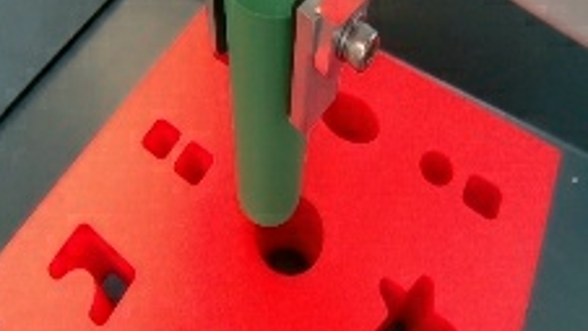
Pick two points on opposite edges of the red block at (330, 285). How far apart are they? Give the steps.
Actual size ≈ 24.8 cm
Edge pixels: (27, 222), (521, 326)
Apparent size = √((521 − 27)² + (326 − 222)²) = 505 px
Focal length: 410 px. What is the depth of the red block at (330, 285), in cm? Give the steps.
Depth = focal length × actual size / apparent size = 410 × 24.8 / 505 = 20.1 cm
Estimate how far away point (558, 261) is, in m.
0.248
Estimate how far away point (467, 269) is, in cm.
19.7
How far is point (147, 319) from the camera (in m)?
0.192
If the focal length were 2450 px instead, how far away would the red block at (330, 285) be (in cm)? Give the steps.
Depth = focal length × actual size / apparent size = 2450 × 24.8 / 505 = 120.3 cm
